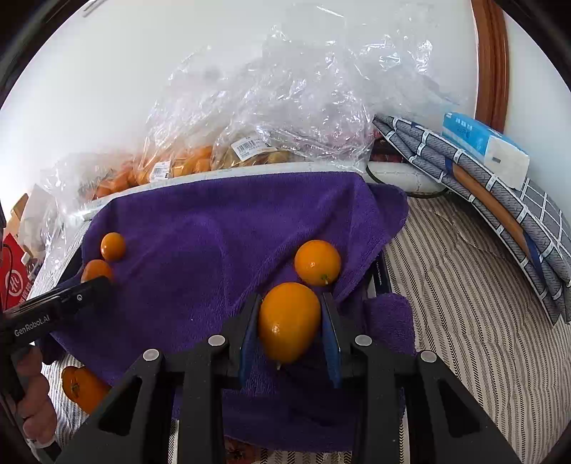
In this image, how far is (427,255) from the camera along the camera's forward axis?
0.17 metres

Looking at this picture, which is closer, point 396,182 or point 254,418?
point 254,418

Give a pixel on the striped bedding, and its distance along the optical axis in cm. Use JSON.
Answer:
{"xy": [464, 303], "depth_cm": 12.7}

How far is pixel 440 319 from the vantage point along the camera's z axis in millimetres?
125

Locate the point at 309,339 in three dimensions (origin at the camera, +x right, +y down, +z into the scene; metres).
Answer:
(0.010, 0.046, 0.097)

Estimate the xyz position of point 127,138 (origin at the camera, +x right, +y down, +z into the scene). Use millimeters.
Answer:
(-347, -223, 336)

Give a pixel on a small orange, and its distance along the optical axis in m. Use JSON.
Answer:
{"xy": [112, 245], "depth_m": 0.184}

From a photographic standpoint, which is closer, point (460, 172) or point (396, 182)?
point (460, 172)

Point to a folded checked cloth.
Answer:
(500, 200)

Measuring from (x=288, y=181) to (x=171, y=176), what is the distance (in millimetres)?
192

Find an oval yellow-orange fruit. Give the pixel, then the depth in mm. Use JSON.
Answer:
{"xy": [289, 328], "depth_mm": 93}

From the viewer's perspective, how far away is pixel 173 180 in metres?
0.24

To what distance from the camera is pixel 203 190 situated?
22.2cm

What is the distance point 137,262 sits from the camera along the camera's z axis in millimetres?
190

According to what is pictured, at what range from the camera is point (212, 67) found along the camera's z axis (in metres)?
0.26

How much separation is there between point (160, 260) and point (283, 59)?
0.30 metres

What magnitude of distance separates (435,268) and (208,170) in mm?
300

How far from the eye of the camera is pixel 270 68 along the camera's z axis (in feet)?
0.80

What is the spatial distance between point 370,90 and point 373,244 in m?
0.16

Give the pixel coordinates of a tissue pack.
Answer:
(482, 146)

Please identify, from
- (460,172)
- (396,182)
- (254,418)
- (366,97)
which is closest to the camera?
(254,418)

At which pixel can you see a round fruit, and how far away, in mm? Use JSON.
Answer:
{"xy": [317, 262], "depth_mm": 138}

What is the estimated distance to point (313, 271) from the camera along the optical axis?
0.450ft
